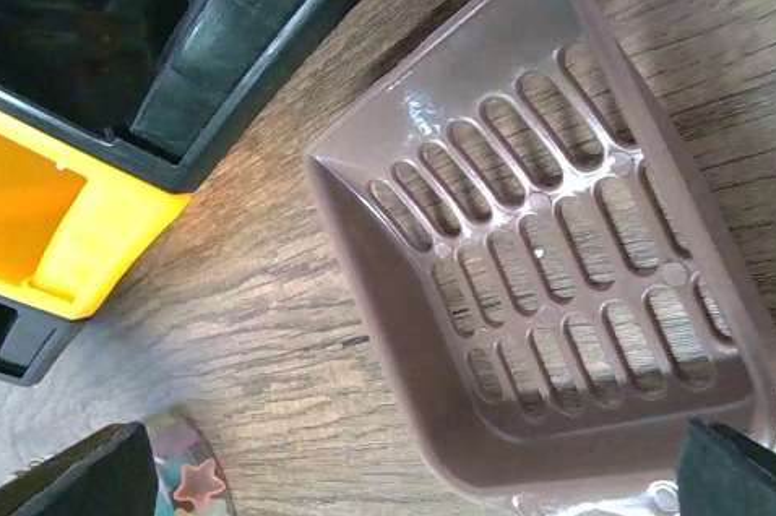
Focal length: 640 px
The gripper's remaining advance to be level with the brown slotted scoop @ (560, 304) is 0.05m.
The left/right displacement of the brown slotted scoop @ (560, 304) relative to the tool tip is 0.03m to the right.
